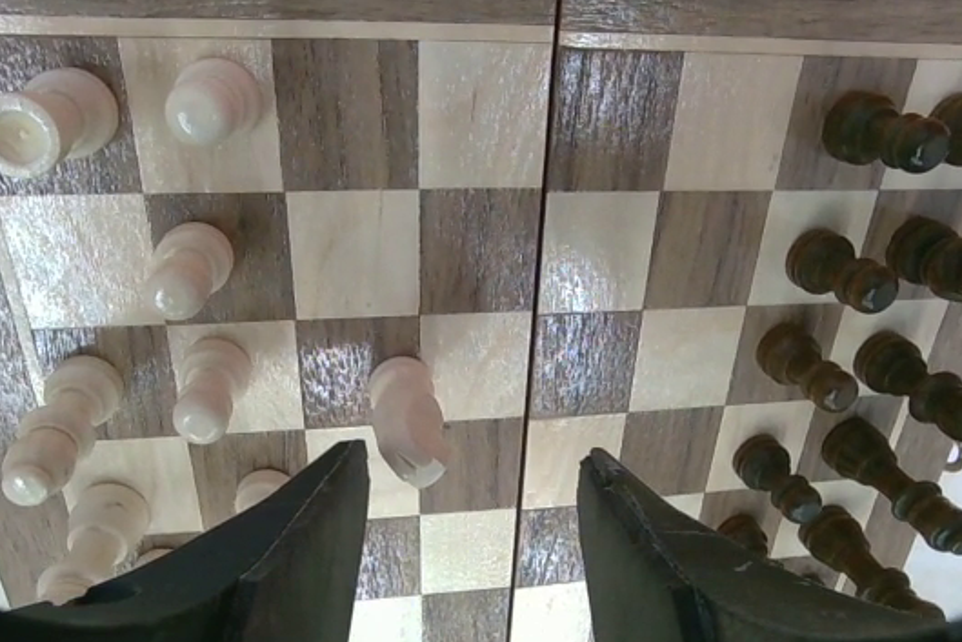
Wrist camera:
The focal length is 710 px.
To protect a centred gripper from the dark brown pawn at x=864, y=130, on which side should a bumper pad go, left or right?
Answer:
right
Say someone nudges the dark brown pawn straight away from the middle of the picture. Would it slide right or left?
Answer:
right
